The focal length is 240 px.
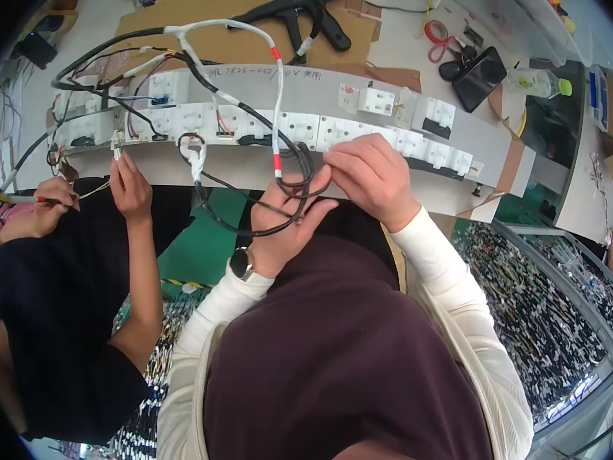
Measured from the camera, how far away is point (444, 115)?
0.789 feet

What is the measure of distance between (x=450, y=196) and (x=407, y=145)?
0.792 ft

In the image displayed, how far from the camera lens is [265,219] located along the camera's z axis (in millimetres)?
251

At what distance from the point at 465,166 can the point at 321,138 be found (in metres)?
0.206

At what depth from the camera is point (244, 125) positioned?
25.4cm

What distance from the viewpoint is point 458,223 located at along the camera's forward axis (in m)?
1.480

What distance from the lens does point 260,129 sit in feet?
0.831

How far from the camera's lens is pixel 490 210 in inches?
17.91

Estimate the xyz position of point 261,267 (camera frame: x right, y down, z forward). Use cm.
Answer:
(-5.8, 4.8, 29.8)

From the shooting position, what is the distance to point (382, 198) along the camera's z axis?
0.229 m

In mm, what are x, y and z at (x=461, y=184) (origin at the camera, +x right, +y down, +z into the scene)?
(320, -97, 403)

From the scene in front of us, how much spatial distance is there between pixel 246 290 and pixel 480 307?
0.344m

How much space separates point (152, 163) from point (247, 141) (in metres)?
0.294

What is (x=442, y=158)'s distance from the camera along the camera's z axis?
0.264 m

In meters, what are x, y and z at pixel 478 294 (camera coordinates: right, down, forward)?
(0.279, 0.104, 0.297)

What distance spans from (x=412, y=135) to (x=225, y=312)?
0.340 m

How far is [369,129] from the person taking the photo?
26.1 cm
